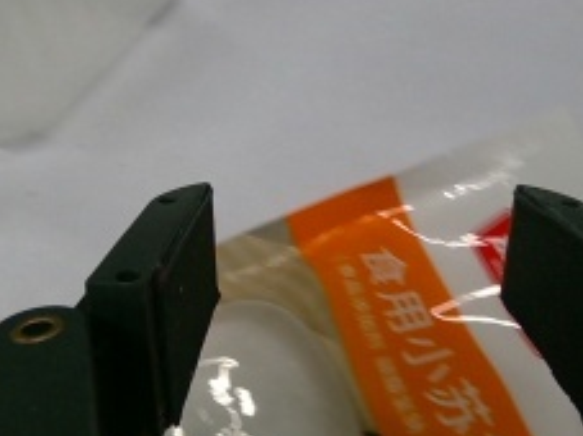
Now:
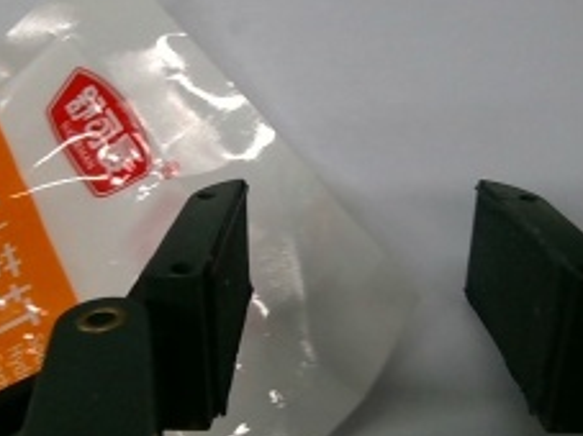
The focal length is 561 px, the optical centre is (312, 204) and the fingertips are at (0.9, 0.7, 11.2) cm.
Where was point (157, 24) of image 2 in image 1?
out of view
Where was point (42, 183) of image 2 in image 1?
[473, 314]
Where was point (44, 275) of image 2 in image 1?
[516, 435]
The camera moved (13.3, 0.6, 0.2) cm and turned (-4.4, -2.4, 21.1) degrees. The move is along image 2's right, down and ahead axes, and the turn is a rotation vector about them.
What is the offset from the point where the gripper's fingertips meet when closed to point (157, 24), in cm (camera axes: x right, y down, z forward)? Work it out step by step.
Same point in image 1: out of view, so can't triangulate
Estimated depth ≈ 16.4 cm
Right of the camera = (x - centre x) · depth / focal length = (157 - 312) · 16.4 / 561 = -4.5 cm
Down from the camera = (y - centre y) · depth / focal length = (24 - 204) · 16.4 / 561 = -5.3 cm
From the fingertips = (right, down, depth) - fingertips = (-4.5, -5.3, 16.4) - (0.9, 0.7, 11.2) = (-5.4, -6.0, 5.2) cm
Would closing now pinch that exact spot? no
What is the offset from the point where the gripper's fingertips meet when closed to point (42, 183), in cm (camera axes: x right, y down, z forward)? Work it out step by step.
Same point in image 1: (473, 314)
Lens distortion: small
Corrected for the turn = (473, 314) rotated by (4.4, 2.4, -21.1) degrees = (518, 202)
Disparity in x = 518 - 42 = 476 px
Pixels from centre = 518 - 312 = 206 px
Depth = (focal length · move right - pixels from centre · move ahead) / disparity = (561 · 13.3 - 206 · 0.2) / 476 = (7461.3 - 41.2) / 476 = 7420.1 / 476 = 15.6 cm
Right of the camera = (x - centre x) · depth / focal length = (42 - 312) · 15.6 / 561 = -7.5 cm
Down from the camera = (y - centre y) · depth / focal length = (183 - 204) · 15.6 / 561 = -0.6 cm
From the fingertips = (right, down, depth) - fingertips = (-7.5, -0.6, 15.6) - (0.9, 0.7, 11.2) = (-8.4, -1.3, 4.4) cm
Would closing now pinch that exact spot? no
